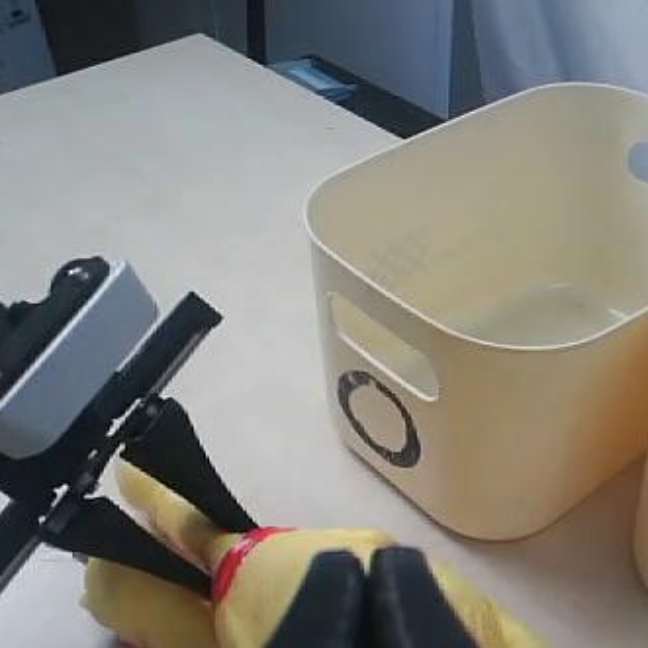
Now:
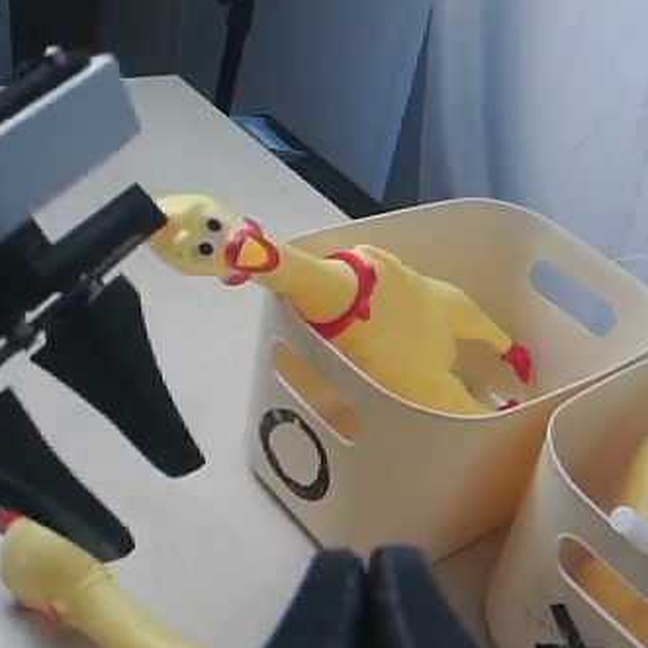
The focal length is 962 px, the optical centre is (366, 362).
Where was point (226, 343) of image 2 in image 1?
[294, 308]
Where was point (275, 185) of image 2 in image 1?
[321, 124]
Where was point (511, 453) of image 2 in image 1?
[629, 374]
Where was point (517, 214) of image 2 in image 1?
[598, 93]
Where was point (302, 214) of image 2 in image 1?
[353, 150]
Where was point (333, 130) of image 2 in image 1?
[383, 53]
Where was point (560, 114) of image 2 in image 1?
out of view
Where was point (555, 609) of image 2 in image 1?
out of view
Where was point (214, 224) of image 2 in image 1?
moved
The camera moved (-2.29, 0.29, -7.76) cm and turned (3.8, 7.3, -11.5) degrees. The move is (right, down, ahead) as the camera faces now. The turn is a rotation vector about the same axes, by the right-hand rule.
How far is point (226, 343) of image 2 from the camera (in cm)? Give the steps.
Same point in image 1: (294, 308)
Lens distortion: small
Without the rotation = (294, 308) rotated by (-3.8, -7.3, 11.5) degrees = (176, 345)
Shift in x = 176 − 226 = -50 px
Pixels from centre = 176 − 366 = -190 px
Depth = (focal length × move right − pixels from centre × move ahead) ÷ shift = (962 × (-2.29) − (-190) × (-7.76)) ÷ (-50) = (-2202.98 − 1474.4) ÷ (-50) = -3677.38 ÷ (-50) = 73.5 cm
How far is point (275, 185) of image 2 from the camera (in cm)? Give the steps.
Same point in image 1: (321, 124)
Lens distortion: small
Without the rotation = (321, 124) rotated by (-3.8, -7.3, 11.5) degrees = (241, 172)
Shift in x = 241 − 275 = -34 px
Pixels from centre = 241 − 366 = -125 px
Depth = (focal length × move right − pixels from centre × move ahead) ÷ shift = (962 × (-2.29) − (-125) × (-7.76)) ÷ (-34) = (-2202.98 − 970) ÷ (-34) = -3172.98 ÷ (-34) = 93.3 cm
